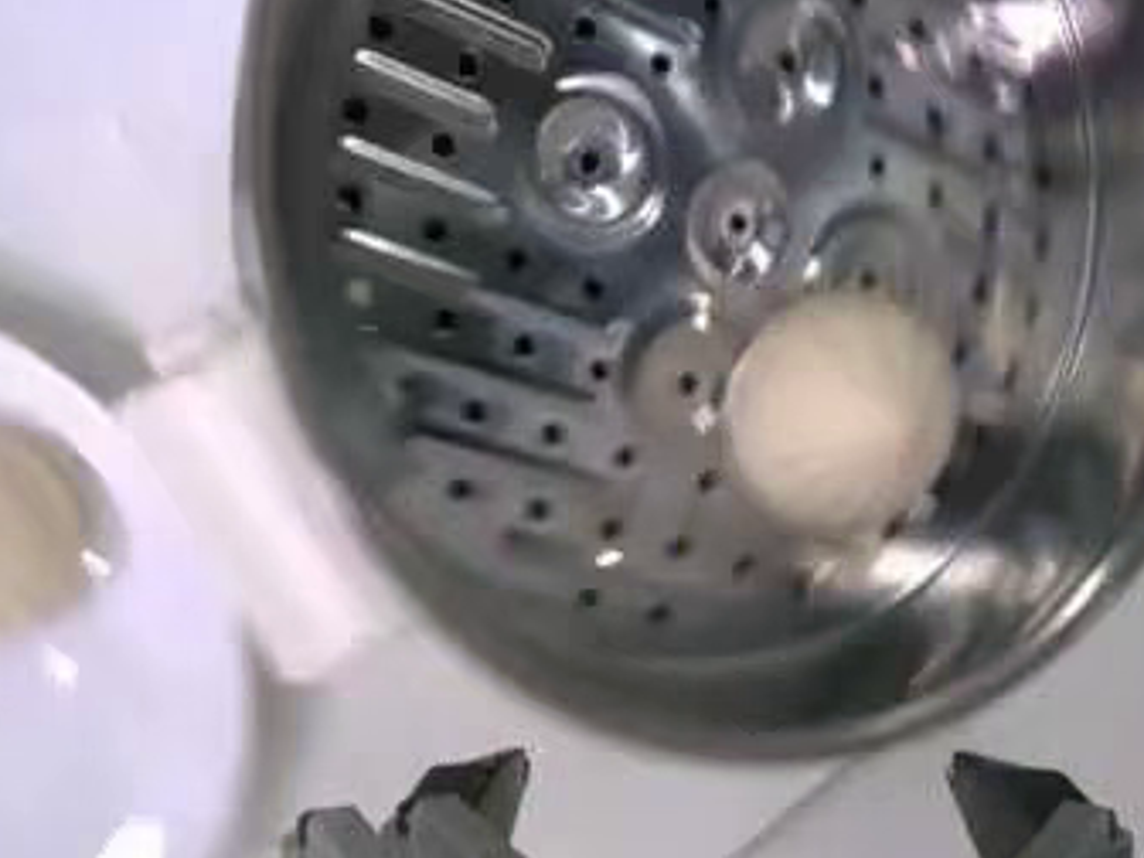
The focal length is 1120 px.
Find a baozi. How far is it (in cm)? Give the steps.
Pixel: (835, 413)
Edges: (840, 291), (840, 546)
Apparent size = 546 - 291 = 255 px
Physical size ≈ 8.1 cm
Distance = focal length × physical size / apparent size = 1120 × 8.1 / 255 = 35.6 cm
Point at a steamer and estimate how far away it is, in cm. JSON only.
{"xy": [747, 257], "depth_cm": 35.3}
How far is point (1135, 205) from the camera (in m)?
0.38
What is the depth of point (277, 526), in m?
0.26
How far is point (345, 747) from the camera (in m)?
0.48
